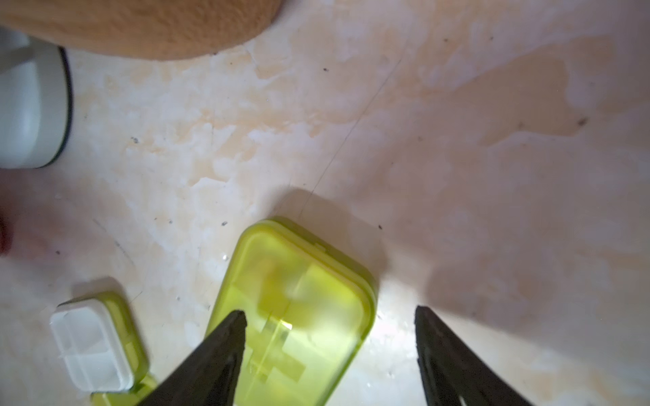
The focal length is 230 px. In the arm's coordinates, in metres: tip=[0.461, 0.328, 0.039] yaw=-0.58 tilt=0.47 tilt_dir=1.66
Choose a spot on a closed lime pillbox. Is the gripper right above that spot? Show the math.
Closed lime pillbox: pixel (295, 281)
Going straight down, the gripper lands at: (327, 328)
Gap right in the picture ≈ -0.014 m
Gap up in the picture ≈ 0.017 m
Picture right, in the arm's axes = (cos(yaw), sin(yaw)) = (cos(-0.58), sin(-0.58)) = (0.836, -0.548)
Picture up, in the arm's axes = (-sin(yaw), cos(yaw)) = (0.548, 0.836)
Move = gap right × picture right + gap up × picture up = -0.014 × (0.836, -0.548) + 0.017 × (0.548, 0.836) = (-0.002, 0.022) m
Goal = tip + move = (0.461, 0.328) + (-0.002, 0.022) = (0.459, 0.350) m
Length of the move = √((-0.002)² + 0.022²) = 0.022 m
Lined up (within 0.02 m)? 0.022 ≥ 0.02, so no
